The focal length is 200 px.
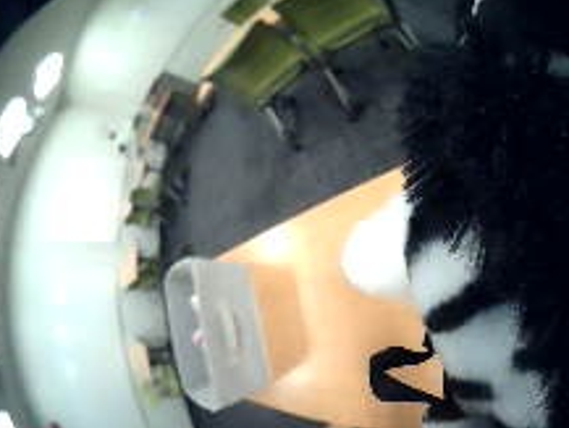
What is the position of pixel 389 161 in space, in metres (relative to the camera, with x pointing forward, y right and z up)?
(0.966, 0.535, 0.272)

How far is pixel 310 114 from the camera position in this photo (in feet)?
4.457

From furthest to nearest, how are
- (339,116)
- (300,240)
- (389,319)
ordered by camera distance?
(339,116)
(300,240)
(389,319)

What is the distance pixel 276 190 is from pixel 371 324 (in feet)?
4.045

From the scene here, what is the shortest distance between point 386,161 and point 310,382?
100.5 centimetres

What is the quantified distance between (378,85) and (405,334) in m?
1.276

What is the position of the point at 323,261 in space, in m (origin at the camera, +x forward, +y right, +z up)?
(0.379, 0.076, -0.089)

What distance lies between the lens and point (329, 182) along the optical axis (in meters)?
1.191

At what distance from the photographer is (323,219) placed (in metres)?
0.392

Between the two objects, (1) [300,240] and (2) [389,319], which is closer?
(2) [389,319]

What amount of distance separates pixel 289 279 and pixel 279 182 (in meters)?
1.096

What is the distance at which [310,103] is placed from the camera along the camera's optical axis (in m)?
1.372

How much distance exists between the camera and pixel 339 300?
1.139 feet

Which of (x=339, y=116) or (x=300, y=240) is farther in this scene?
(x=339, y=116)

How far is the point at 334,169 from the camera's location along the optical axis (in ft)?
3.861

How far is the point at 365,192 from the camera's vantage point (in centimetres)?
34.2

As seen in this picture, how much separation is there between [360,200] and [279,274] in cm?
23.8

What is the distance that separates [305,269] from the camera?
404mm

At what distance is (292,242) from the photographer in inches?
17.09

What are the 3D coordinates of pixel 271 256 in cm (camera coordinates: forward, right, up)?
(46.8, -3.0, -9.8)

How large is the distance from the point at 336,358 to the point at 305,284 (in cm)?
16.0

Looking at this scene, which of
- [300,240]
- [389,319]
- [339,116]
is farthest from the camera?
[339,116]
